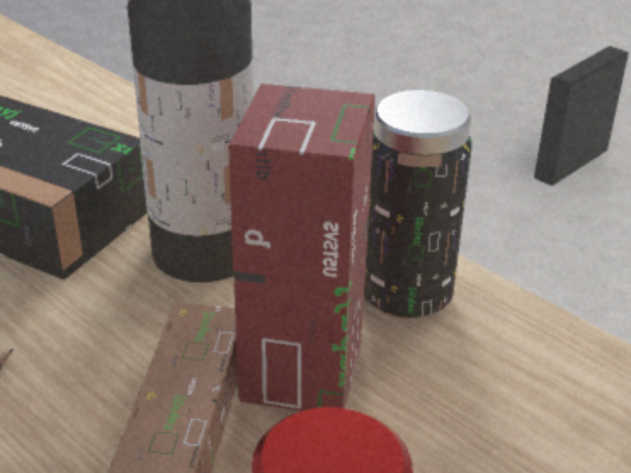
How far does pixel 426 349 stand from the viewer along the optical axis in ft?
2.18

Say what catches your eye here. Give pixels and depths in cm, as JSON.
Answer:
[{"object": "box", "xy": [21, 181], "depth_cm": 70.6}]

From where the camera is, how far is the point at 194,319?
24.72 inches

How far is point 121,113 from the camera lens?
91.7 centimetres

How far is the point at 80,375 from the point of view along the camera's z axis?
25.09 inches

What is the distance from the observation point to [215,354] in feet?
1.97

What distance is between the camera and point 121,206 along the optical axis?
0.75 m

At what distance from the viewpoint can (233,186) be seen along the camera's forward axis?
533mm
